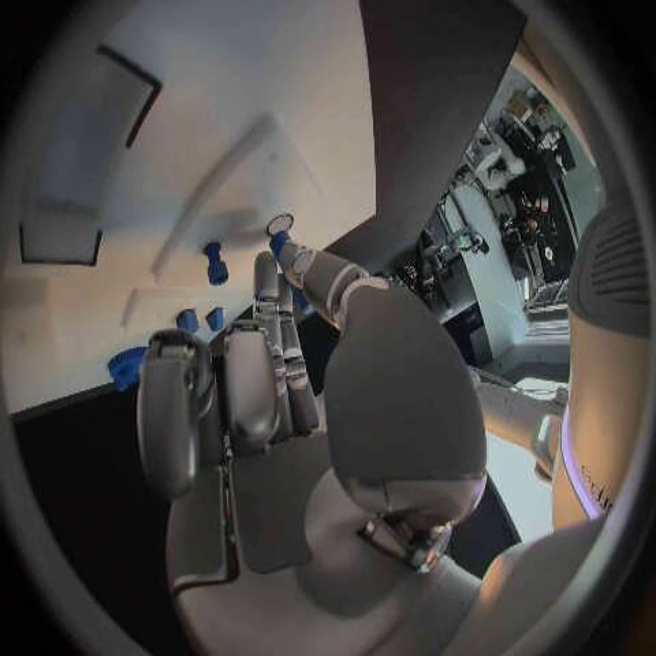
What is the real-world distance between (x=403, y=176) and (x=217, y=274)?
191 mm

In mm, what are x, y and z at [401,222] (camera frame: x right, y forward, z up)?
(129, 278, 142)

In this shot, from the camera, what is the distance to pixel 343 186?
0.133 meters

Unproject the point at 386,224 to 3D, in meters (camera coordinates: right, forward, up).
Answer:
(0.093, 0.257, 0.125)

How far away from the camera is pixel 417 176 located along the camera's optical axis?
0.170 metres

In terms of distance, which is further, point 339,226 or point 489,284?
point 489,284

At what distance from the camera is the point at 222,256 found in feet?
0.394

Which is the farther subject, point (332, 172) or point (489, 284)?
point (489, 284)

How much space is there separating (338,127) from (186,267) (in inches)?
4.77

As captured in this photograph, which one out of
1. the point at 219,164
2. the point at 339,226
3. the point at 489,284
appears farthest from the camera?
the point at 489,284

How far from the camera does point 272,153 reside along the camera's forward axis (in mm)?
76

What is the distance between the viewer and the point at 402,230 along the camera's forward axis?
0.318m

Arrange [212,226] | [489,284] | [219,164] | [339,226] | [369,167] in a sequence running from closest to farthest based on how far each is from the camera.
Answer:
[219,164] < [212,226] < [369,167] < [339,226] < [489,284]

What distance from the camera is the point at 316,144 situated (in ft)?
0.282

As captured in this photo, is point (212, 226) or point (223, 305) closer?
point (212, 226)

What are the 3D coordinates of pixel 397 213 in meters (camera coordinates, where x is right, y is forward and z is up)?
(0.105, 0.238, 0.132)

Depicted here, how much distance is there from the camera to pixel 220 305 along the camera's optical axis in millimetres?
189

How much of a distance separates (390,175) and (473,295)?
1.626 metres

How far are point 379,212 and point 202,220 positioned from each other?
19.8cm

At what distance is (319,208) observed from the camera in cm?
14.2

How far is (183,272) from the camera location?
0.107 metres

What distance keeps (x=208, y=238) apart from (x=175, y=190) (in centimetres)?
3.7

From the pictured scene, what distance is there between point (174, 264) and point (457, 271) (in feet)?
5.517
